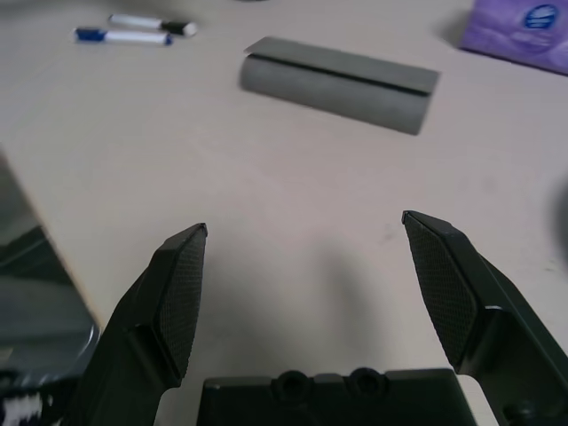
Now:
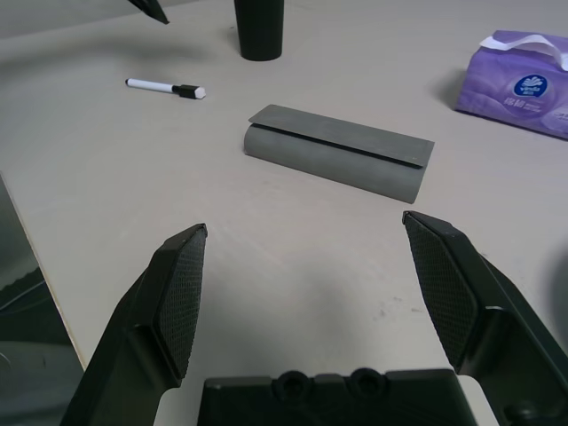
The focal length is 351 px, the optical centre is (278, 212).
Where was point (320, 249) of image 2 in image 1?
[325, 178]
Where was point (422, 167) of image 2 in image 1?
[429, 94]
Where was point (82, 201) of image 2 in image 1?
[69, 134]
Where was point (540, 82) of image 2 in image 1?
[551, 12]
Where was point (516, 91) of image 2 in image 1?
[524, 24]
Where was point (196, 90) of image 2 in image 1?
[186, 27]
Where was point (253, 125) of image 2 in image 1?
[250, 56]
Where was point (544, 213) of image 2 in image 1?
[550, 145]
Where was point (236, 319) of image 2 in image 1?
[240, 242]
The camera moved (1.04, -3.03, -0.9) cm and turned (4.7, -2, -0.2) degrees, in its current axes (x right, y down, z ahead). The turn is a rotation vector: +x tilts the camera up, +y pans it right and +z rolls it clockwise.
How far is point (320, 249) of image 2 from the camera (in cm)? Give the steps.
Same point in image 1: (325, 178)
Lens distortion: small
Corrected for the turn = (325, 178) rotated by (-4.7, 2, 0.2) degrees = (337, 207)
Parallax in y = 207 - 249 = -42 px
Pixels from centre = 207 - 212 = -5 px
Depth = (focal length × move down - pixels from centre × move ahead) / parallax = (351 × (-3.03) - (-5) × (-0.9)) / (-42) = (-1063.53 - 4.5) / (-42) = -1068.03 / (-42) = 25.4 cm
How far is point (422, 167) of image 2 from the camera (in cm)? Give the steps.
Same point in image 1: (429, 94)
Lens distortion: small
Corrected for the turn = (429, 94) rotated by (-4.7, 2, 0.2) degrees = (440, 124)
Parallax in y = 124 - 167 = -43 px
Pixels from centre = 124 - 212 = -88 px
Depth = (focal length × move down - pixels from centre × move ahead) / parallax = (351 × (-3.03) - (-88) × (-0.9)) / (-43) = (-1063.53 - 79.2) / (-43) = -1142.73 / (-43) = 26.6 cm
